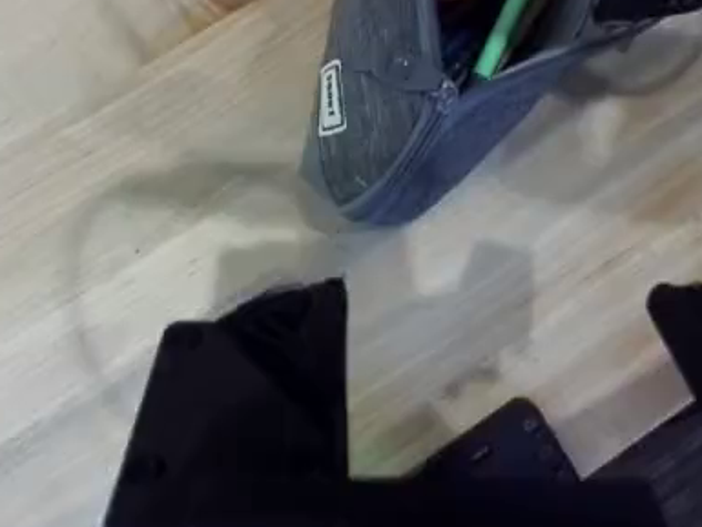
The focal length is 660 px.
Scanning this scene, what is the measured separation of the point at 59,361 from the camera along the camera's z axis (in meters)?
0.378

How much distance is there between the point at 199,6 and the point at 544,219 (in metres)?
0.242

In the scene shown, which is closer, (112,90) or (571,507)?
(571,507)

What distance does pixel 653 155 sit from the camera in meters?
0.422

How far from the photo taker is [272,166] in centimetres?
38.7

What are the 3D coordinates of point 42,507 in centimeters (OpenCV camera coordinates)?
(-17.6, 13.9, 38.2)

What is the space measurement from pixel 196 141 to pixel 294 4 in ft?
0.321

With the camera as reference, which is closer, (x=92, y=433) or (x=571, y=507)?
(x=571, y=507)

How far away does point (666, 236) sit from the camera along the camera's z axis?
1.400 ft

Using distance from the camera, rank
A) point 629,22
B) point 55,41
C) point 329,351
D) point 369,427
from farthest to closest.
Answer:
1. point 369,427
2. point 55,41
3. point 629,22
4. point 329,351

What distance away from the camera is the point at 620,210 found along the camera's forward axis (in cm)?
42.1

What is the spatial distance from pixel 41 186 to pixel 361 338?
7.98 inches

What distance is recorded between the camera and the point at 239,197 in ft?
1.265

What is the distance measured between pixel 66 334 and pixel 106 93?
0.452ft

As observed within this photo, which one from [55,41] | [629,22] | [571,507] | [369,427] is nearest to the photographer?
[571,507]

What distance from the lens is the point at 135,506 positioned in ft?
0.388

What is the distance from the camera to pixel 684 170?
425 mm

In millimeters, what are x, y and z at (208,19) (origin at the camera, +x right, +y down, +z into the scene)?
(-81, -140, 376)

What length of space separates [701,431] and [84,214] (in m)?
0.408

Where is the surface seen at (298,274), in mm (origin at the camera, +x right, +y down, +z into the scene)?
(-31, 6, 394)

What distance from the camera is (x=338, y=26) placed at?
13.83 inches

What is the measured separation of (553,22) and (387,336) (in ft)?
0.664
